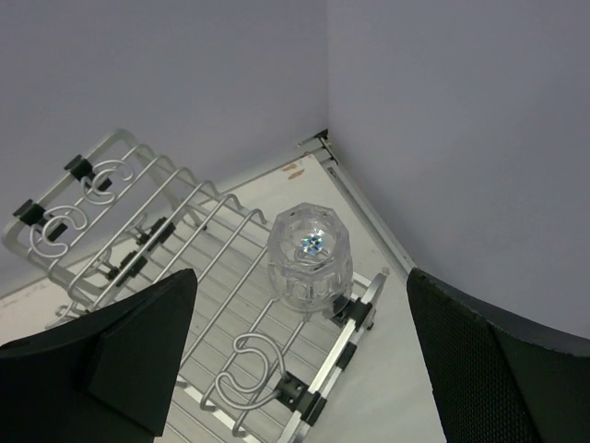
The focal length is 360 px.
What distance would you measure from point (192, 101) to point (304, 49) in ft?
0.57

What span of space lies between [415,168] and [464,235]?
0.335ft

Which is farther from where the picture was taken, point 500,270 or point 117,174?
point 500,270

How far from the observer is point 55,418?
68 mm

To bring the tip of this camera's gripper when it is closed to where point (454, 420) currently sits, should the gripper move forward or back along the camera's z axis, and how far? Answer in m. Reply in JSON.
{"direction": "back", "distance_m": 0.048}

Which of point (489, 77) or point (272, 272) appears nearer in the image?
point (272, 272)

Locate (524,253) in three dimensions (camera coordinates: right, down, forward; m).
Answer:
(0.212, 0.025, 0.344)

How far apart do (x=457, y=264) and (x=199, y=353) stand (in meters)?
0.36

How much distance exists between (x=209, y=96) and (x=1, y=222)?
33.6cm

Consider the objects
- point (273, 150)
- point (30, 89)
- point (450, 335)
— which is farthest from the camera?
point (273, 150)

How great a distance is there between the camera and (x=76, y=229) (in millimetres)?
308

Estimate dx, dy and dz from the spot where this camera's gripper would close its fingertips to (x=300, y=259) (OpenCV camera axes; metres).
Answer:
(0.000, 0.001, 0.065)

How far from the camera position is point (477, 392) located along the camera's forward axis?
0.09m

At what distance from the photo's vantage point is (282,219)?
0.736 ft

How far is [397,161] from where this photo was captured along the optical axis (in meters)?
0.49

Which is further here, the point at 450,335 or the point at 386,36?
the point at 386,36

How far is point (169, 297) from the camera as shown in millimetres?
120

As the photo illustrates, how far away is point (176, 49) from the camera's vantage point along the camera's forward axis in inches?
16.71

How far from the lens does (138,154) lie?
15.44 inches

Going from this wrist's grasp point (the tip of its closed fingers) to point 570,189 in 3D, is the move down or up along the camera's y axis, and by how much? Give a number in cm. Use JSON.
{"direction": "up", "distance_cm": 4.6}

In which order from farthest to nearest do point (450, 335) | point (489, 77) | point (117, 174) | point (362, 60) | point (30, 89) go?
point (362, 60)
point (30, 89)
point (117, 174)
point (489, 77)
point (450, 335)

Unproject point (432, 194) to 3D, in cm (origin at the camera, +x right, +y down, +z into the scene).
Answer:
(16.0, -4.0, 44.4)

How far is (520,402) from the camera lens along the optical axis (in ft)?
0.23

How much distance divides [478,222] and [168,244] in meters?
0.44

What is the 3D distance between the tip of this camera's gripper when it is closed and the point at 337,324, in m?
0.13

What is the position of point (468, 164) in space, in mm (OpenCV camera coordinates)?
(166, -62, 360)

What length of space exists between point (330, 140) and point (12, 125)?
462 millimetres
